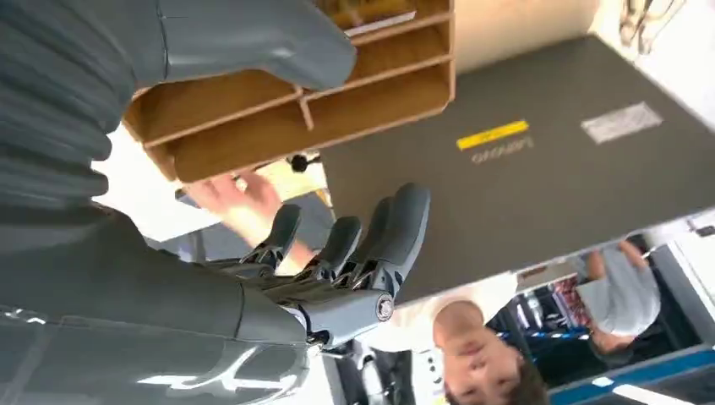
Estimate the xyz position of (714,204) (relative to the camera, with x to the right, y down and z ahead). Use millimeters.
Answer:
(283, 1, 289)

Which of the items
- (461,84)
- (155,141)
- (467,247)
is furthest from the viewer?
(461,84)

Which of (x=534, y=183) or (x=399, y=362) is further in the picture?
(x=399, y=362)

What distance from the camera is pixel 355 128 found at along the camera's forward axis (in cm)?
24.0

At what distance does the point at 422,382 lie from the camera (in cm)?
180.0

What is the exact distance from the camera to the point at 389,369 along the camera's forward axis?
74.90 inches

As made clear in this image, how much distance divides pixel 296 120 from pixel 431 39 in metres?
0.101

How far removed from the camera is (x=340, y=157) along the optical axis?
1.292 ft

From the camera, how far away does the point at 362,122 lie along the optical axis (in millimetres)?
241

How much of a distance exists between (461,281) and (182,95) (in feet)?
0.796

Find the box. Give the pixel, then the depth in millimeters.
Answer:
(337, 108), 247 millimeters

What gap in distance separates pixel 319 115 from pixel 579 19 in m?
0.358

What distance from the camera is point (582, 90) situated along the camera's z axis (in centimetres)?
38.4

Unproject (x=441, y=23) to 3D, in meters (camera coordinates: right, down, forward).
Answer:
(0.051, -0.110, 0.224)

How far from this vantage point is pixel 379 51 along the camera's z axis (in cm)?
23.0

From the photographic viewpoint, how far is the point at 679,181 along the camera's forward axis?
12.03 inches

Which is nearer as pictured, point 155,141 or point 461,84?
point 155,141

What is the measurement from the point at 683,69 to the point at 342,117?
0.492 m
